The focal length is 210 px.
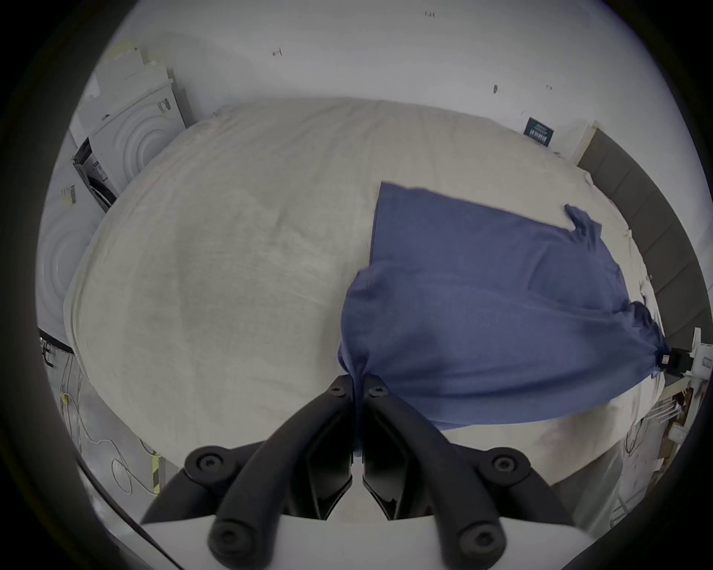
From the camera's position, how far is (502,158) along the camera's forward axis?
41.1 centimetres

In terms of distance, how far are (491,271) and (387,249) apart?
0.129 metres

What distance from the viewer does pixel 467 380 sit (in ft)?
0.543

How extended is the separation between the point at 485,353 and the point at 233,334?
0.844 ft

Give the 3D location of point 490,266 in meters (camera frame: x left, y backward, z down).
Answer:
(-0.161, -0.222, -0.023)

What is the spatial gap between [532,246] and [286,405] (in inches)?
14.54

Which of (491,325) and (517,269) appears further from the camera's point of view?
(517,269)

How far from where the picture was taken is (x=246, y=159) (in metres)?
0.355

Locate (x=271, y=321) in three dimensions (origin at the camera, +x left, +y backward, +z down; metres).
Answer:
(0.088, -0.203, 0.037)

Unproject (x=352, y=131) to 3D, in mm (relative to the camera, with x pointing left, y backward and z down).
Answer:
(11, -411, -365)

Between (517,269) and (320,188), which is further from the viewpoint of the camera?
(320,188)

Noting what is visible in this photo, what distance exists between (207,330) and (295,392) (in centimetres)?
12.3

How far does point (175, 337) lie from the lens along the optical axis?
0.615ft

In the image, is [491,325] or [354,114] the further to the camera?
[354,114]

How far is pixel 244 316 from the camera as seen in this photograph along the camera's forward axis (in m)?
0.204

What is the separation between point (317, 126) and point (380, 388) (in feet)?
1.917

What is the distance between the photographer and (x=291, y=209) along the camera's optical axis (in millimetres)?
276

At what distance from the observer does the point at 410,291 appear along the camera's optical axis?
20.3cm

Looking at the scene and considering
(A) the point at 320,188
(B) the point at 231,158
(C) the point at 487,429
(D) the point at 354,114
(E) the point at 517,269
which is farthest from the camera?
(D) the point at 354,114

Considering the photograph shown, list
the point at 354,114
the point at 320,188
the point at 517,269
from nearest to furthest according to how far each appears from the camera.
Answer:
the point at 517,269 < the point at 320,188 < the point at 354,114

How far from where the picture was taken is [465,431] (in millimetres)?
147

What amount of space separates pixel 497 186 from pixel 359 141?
0.301 m

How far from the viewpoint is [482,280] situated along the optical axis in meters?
0.213
